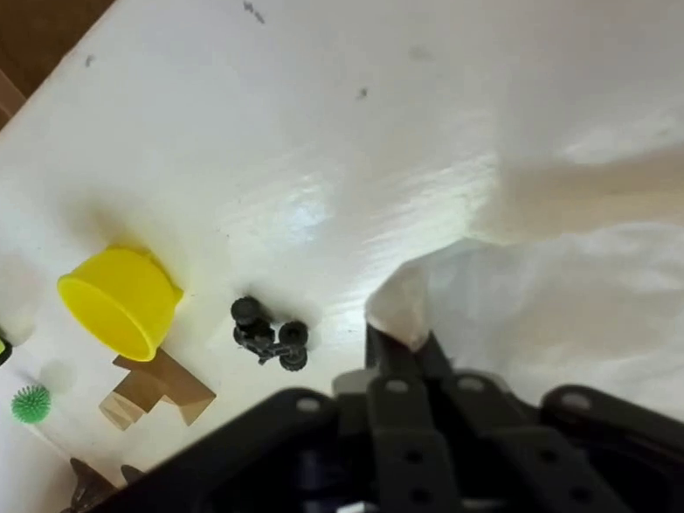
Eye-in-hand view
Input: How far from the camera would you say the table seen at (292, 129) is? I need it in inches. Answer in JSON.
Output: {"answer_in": 8.2}
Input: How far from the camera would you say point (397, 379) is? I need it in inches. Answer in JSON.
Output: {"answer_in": 5.1}
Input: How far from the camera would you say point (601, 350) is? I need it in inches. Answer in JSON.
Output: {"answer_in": 7.3}
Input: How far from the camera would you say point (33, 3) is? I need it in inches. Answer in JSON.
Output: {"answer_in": 64.0}
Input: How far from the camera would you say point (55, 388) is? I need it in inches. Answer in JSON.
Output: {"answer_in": 24.7}
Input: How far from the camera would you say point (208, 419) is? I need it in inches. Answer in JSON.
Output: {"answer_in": 18.1}
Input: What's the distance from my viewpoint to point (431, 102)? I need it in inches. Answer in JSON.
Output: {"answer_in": 6.9}
